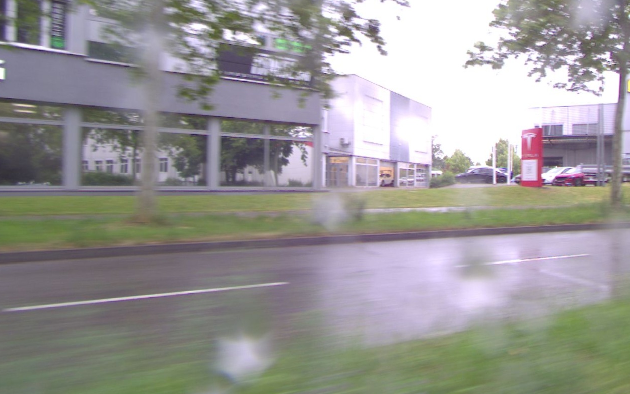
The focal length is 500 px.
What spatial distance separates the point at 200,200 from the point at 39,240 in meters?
8.94

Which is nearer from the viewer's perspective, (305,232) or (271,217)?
(305,232)

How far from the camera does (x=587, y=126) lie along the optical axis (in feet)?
187

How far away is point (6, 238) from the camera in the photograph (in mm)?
9090

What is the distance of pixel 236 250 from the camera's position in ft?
31.0

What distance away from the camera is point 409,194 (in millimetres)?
21374

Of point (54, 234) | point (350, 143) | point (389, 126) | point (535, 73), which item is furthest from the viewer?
point (389, 126)

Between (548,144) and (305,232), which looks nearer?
(305,232)

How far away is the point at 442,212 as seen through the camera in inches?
550

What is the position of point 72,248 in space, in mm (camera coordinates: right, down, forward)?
(-3905, 790, 8805)

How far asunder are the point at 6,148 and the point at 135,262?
12.0m

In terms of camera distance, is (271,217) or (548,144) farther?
(548,144)

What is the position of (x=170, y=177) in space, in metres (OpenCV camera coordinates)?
(-5.64, -0.80, 20.85)

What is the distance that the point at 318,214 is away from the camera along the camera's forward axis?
1172cm

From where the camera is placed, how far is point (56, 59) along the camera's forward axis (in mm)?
18608

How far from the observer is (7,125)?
1826 centimetres

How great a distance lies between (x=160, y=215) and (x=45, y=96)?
33.5 ft

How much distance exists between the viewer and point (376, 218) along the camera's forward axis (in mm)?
11913

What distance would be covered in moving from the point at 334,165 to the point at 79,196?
32.7 meters

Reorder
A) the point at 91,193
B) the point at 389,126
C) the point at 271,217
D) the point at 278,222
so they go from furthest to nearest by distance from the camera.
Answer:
the point at 389,126 > the point at 91,193 > the point at 271,217 > the point at 278,222

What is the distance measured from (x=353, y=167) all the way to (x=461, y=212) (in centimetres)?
3500

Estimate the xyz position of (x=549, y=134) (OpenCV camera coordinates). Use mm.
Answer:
(28068, -7158, 56035)

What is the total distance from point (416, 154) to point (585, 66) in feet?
139
